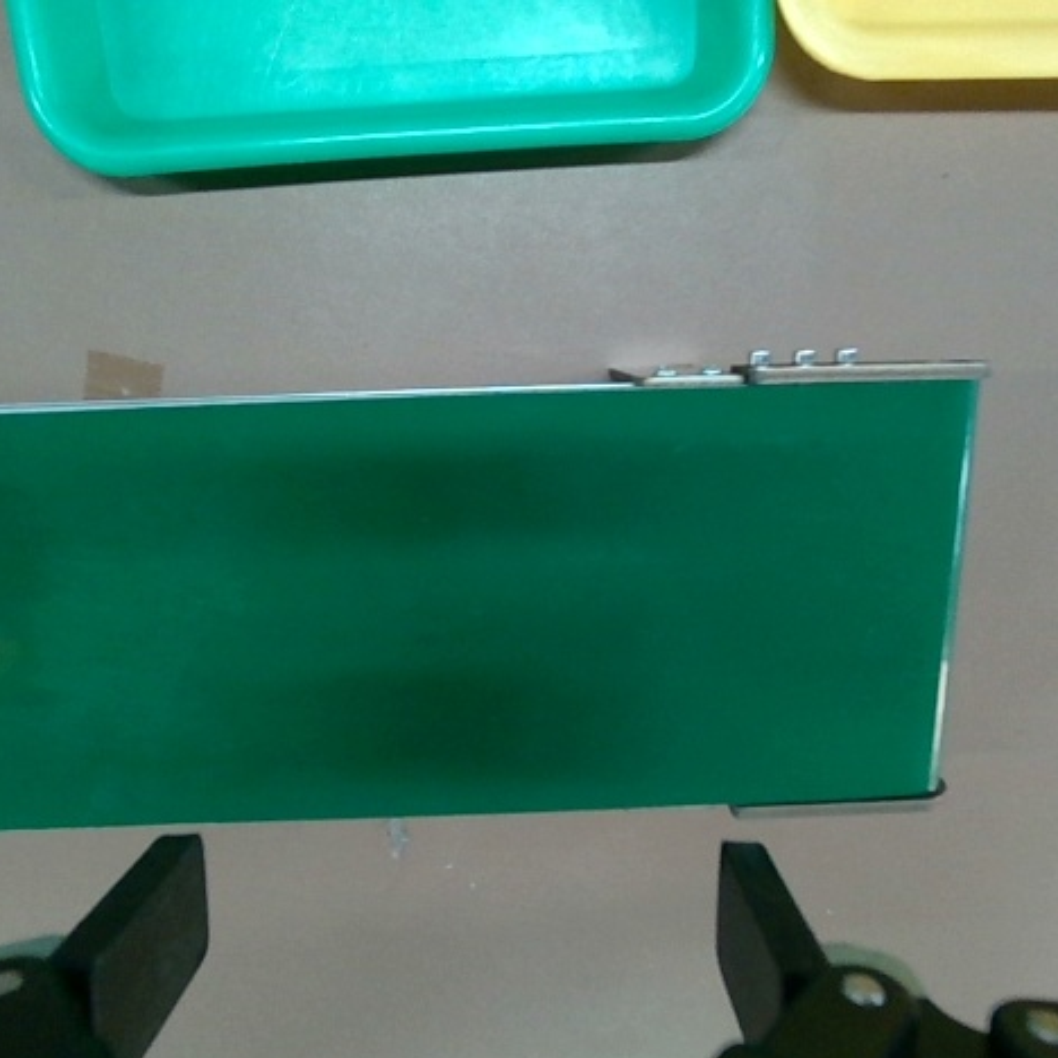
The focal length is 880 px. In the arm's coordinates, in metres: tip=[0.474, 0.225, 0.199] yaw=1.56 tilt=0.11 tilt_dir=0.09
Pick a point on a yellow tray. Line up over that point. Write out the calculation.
Yellow tray: at (866, 39)
Spot straight below the gripper: (487, 633)
Error right in the image ≈ 0.129 m
Error up in the image ≈ 0.193 m
Image right, in the arm's axes = (cos(yaw), sin(yaw)) = (cos(1.56), sin(1.56)) = (0.011, 1.000)
Image up, in the arm's axes = (-sin(yaw), cos(yaw)) = (-1.000, 0.011)
Move = error right × image right + error up × image up = 0.129 × (0.011, 1.000) + 0.193 × (-1.000, 0.011) = (-0.192, 0.131) m
Target = tip + move = (0.474, 0.225) + (-0.192, 0.131) = (0.282, 0.356) m
Distance to move = √((-0.192)² + 0.131²) = 0.232 m
Lined up already (within 0.02 m)? 0.232 ≥ 0.02, so no
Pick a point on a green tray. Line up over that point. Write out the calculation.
Green tray: at (139, 84)
Spot straight below the gripper: (487, 633)
Error right in the image ≈ -0.123 m
Error up in the image ≈ 0.188 m
Image right, in the arm's axes = (cos(yaw), sin(yaw)) = (cos(1.56), sin(1.56)) = (0.011, 1.000)
Image up, in the arm's axes = (-sin(yaw), cos(yaw)) = (-1.000, 0.011)
Move = error right × image right + error up × image up = -0.123 × (0.011, 1.000) + 0.188 × (-1.000, 0.011) = (-0.189, -0.121) m
Target = tip + move = (0.474, 0.225) + (-0.189, -0.121) = (0.285, 0.104) m
Distance to move = √((-0.189)² + (-0.121)²) = 0.224 m
Lined up already (within 0.02 m)? 0.224 ≥ 0.02, so no
